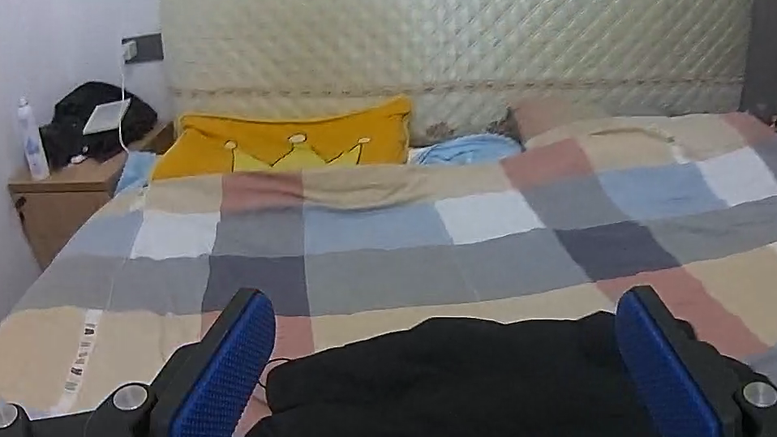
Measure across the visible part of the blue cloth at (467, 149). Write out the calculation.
Physical size ~ 25.8 cm
Endpoints: (418, 154), (519, 144)
Size in the image = sqrt((519 - 418)**2 + (154 - 144)**2) = 101 px
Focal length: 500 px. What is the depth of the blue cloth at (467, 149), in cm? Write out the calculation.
Distance from the camera = focal length * physical size / size in the image = 500 * 25.8 / 101 = 127.7 cm
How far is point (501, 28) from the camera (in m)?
1.311
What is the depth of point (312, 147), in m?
1.126
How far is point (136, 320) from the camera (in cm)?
64.7
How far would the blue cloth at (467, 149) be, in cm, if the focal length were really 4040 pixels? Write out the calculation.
Distance from the camera = focal length * physical size / size in the image = 4040 * 25.8 / 101 = 1032.0 cm
